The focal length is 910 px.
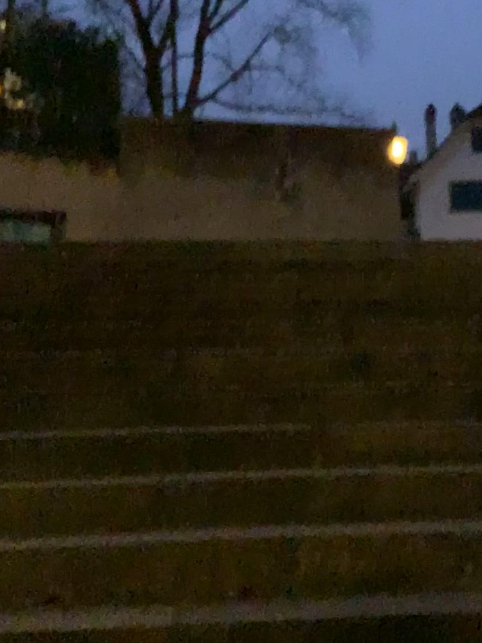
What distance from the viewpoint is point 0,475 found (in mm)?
3435

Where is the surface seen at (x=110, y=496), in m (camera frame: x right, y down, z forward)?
(-0.46, 0.62, 3.30)

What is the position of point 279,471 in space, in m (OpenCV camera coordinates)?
(0.15, 0.56, 3.47)

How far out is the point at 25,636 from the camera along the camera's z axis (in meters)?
2.64

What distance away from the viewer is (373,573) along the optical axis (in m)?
2.87

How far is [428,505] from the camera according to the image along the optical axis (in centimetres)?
322

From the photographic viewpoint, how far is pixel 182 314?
4974mm

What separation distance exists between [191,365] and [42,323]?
93 centimetres

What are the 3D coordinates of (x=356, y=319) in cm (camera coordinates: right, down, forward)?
(62, -1, 489)

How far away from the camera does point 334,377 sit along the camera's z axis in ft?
13.9

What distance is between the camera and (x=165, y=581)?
9.39ft

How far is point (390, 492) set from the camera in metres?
3.31

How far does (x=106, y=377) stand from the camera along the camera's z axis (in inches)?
166
